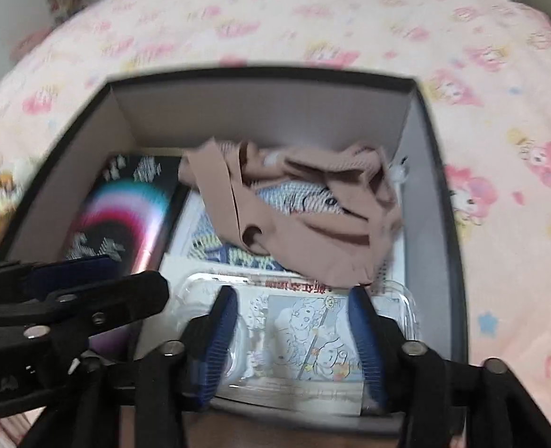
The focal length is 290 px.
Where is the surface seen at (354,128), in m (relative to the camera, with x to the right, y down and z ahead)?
(0.070, -0.085, 0.243)

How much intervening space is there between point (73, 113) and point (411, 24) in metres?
0.633

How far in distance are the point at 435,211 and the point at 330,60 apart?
0.317 meters

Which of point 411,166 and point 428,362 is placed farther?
point 411,166

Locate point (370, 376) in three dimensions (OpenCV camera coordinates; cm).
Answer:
(2.8, 4.7, 7.7)

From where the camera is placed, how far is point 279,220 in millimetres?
190

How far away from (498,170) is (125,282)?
33.6 centimetres

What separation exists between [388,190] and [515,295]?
0.147 metres

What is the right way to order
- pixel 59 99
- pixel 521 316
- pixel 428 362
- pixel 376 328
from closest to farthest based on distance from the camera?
pixel 428 362 < pixel 376 328 < pixel 521 316 < pixel 59 99

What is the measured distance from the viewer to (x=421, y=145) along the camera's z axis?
18.2 centimetres

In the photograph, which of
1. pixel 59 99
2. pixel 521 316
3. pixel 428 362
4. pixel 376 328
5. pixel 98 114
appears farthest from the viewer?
pixel 59 99

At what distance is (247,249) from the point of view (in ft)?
0.635

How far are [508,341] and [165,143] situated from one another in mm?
375

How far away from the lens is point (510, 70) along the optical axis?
1.008 ft

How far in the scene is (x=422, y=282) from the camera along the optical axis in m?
0.152

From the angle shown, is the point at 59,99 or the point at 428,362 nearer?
the point at 428,362

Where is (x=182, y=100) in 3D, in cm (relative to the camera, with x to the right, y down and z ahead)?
(-8.9, -11.5, 24.7)

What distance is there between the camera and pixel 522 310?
0.549 feet

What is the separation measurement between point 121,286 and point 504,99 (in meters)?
0.472

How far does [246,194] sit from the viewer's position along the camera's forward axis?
0.653ft

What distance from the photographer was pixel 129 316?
0.319ft

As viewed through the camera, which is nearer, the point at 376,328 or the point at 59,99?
the point at 376,328

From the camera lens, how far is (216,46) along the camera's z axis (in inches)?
16.16
